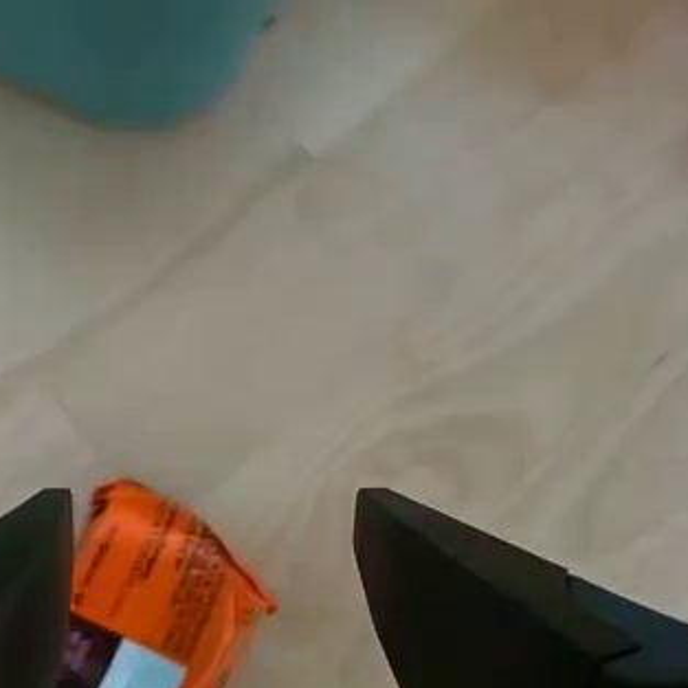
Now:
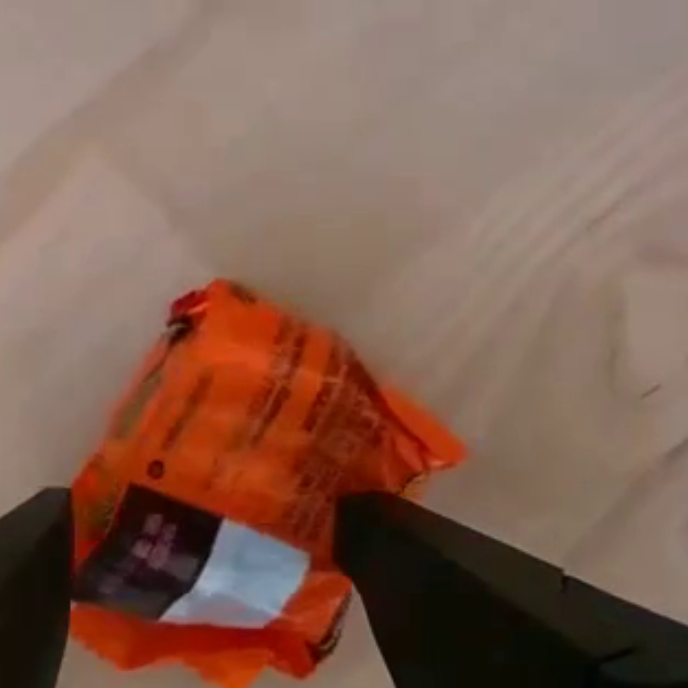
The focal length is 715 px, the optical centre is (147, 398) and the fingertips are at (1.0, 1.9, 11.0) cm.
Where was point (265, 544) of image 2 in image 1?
[153, 658]
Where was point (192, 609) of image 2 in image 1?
out of view
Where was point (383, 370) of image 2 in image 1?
[224, 539]
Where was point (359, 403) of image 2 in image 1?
[210, 560]
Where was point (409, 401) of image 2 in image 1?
[239, 561]
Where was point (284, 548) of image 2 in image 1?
[166, 662]
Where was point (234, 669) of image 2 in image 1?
out of view
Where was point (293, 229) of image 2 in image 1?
[164, 448]
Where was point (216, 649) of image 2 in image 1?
out of view
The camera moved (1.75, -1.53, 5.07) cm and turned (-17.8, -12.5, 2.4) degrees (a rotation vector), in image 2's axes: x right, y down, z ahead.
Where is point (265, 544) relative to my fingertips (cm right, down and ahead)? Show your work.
Same point in image 1: (153, 658)
Lens distortion: small
Corrected for the turn = (153, 658) rotated by (17.8, 12.5, -2.4) degrees = (314, 424)
Parallax in y = 424 - 544 = -120 px
Pixels from centre = 424 - 398 = 26 px
Depth = (focal length * move down - pixels from centre * move ahead) / parallax = (715 * (-1.53) - 26 * 5.07) / (-120) = (-1093.95 - 131.82) / (-120) = -1225.77 / (-120) = 10.2 cm
Right of the camera = (x - centre x) * depth / focal length = (265 - 147) * 10.2 / 715 = 1.7 cm
Down from the camera = (y - centre y) * depth / focal length = (544 - 398) * 10.2 / 715 = 2.1 cm
From the fingertips = (right, down, depth) - fingertips = (1.7, 2.1, 10.2) - (1.0, 1.9, 11.0) = (0.7, 0.2, -0.8) cm
Between the fingers? yes
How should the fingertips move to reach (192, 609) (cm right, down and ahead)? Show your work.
Same point in image 1: out of view, so can't triangulate
Estimated depth ≈ 10.6 cm
Right of the camera = (x - centre x) * depth / focal length = (192 - 147) * 10.6 / 715 = 0.7 cm
Down from the camera = (y - centre y) * depth / focal length = (609 - 398) * 10.6 / 715 = 3.1 cm
From the fingertips = (right, down, depth) - fingertips = (0.7, 3.1, 10.6) - (1.0, 1.9, 11.0) = (-0.3, 1.2, -0.4) cm
Between the fingers? maybe
